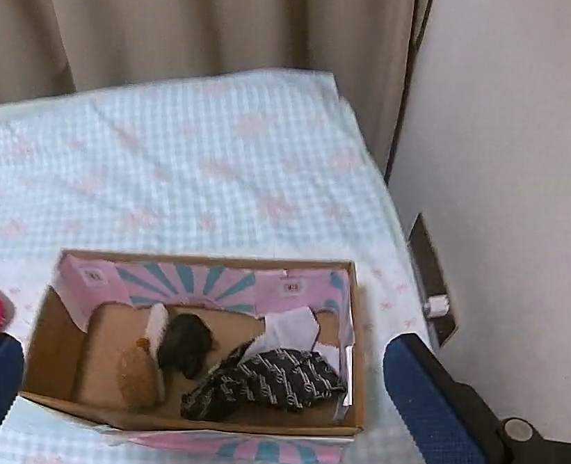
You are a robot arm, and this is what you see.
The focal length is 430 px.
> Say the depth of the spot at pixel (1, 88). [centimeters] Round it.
Roughly 74 centimeters.
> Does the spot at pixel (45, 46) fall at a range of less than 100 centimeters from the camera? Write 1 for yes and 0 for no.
1
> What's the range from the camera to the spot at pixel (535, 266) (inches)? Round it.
Roughly 20 inches.
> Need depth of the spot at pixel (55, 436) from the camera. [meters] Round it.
Roughly 0.37 meters.
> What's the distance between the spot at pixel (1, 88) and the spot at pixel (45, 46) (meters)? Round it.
Roughly 0.14 meters.
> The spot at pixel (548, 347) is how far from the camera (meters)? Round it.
Roughly 0.48 meters.
